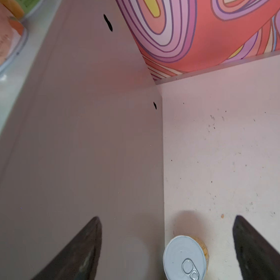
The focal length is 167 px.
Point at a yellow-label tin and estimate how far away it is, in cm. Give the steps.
Position in the image: (184, 257)
Edges: (163, 257), (205, 257)
Size in the image = 205 - 163 = 42 px
Real size ≈ 7.5 cm
Depth = focal length · real size / size in the image = 167 · 7.5 / 42 = 29.8 cm
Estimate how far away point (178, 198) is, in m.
0.394
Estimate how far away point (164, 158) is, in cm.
44.6
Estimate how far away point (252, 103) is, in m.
0.439
